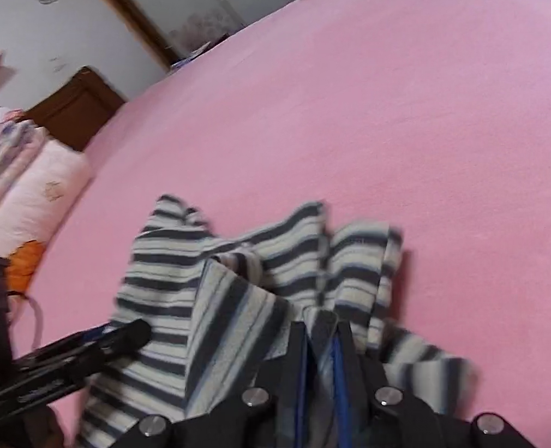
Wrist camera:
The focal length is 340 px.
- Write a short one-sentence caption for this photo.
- A black gripper reaches toward rumpled striped fabric on a pink surface.
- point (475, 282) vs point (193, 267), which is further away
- Point (193, 267).
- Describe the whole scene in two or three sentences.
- A crumpled piece of black-and-white striped fabric lies on a broad pink surface. Black gripper parts with visible screws reach in from the bottom and left edges. Blurry pale and brown objects are in the background at the upper left.
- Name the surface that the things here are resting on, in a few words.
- A flat pink surface
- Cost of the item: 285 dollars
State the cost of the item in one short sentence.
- The item costs 285 dollars.
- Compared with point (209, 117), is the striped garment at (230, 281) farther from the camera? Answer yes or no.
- No.
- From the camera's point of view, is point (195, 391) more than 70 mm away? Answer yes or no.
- Yes.
